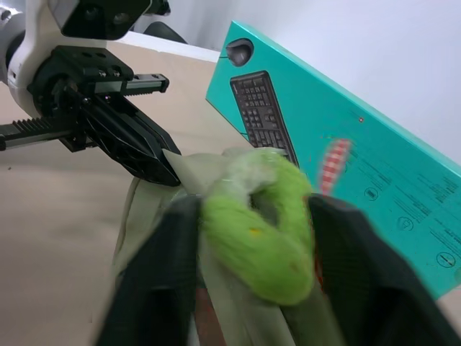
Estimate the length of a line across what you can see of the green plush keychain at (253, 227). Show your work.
True size ≈ 3.6 cm
Edges: (203, 229), (309, 225)
Apparent size = √((309 - 203)² + (229 - 225)²) = 106 px
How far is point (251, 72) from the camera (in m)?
0.492
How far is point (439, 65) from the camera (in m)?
0.531
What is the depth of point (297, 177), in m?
0.115
